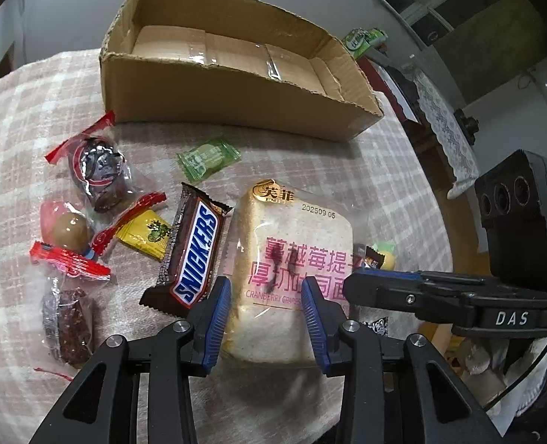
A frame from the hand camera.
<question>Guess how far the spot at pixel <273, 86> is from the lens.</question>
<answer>Roughly 13.6 cm.</answer>
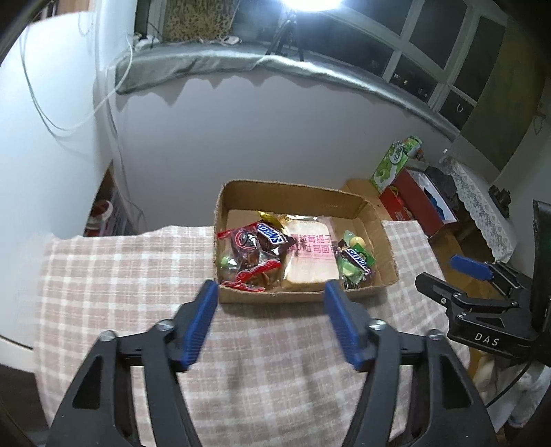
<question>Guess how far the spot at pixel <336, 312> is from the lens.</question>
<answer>Roughly 9.0 cm.</answer>
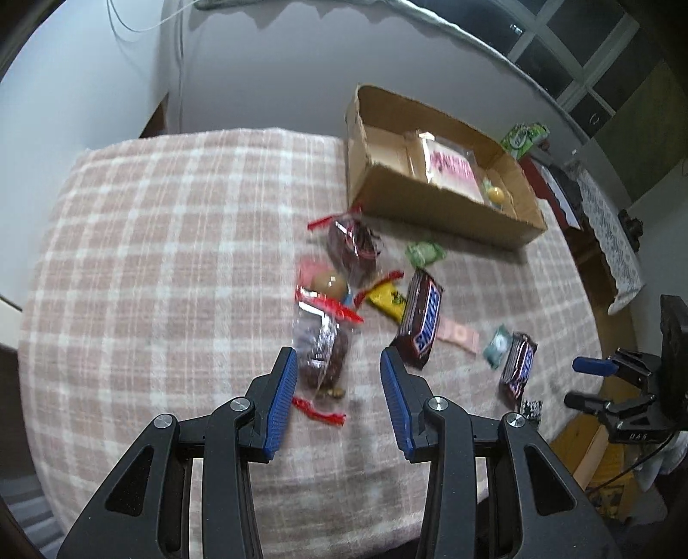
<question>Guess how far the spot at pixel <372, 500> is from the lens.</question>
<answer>Roughly 14.8 cm.</answer>
